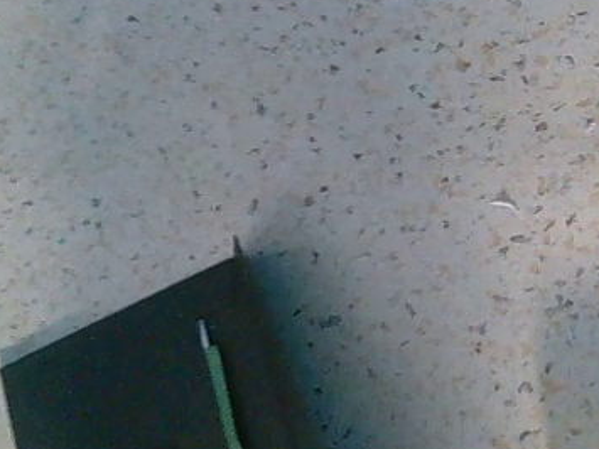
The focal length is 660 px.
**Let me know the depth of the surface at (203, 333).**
22.3 cm

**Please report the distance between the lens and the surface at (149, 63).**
24.9 cm

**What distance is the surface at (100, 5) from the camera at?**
26.4 cm

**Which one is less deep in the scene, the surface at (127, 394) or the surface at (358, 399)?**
The surface at (358, 399)

